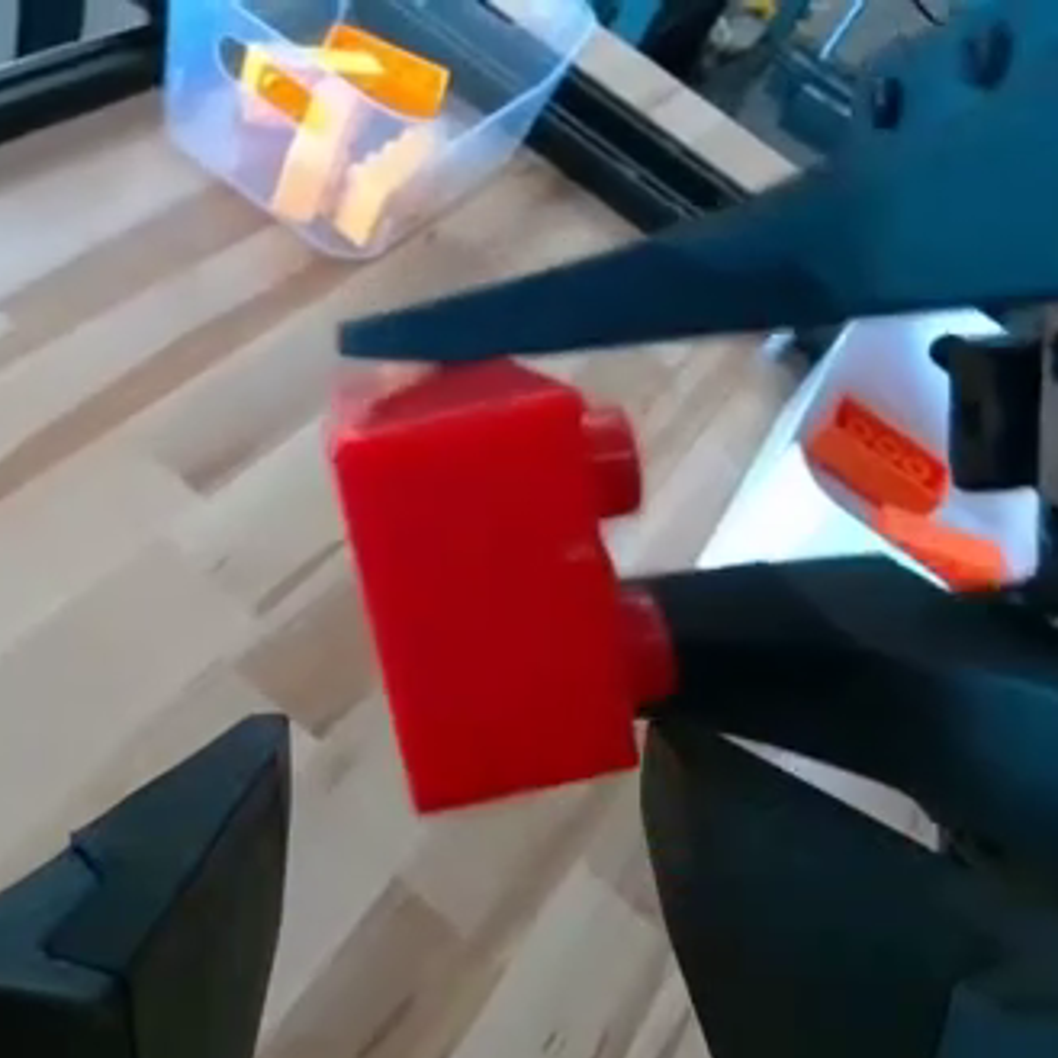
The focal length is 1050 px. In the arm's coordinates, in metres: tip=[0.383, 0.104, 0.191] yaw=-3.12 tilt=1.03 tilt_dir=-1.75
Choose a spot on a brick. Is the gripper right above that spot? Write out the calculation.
Brick: pixel (487, 580)
Where the gripper would land: (486, 770)
Offset right in the picture ≈ -0.008 m
Offset up in the picture ≈ 0.010 m
Picture right, in the arm's axes = (cos(yaw), sin(yaw)) = (cos(-3.12), sin(-3.12)) = (-1.000, -0.022)
Picture up, in the arm's axes = (-sin(yaw), cos(yaw)) = (0.022, -1.000)
Move = offset right × picture right + offset up × picture up = -0.008 × (-1.000, -0.022) + 0.010 × (0.022, -1.000) = (0.008, -0.010) m
Goal = tip + move = (0.383, 0.104) + (0.008, -0.010) = (0.391, 0.094) m
Distance to move = √(0.008² + (-0.010)²) = 0.013 m
Lined up (within 0.02 m)? 0.013 < 0.02, so yes
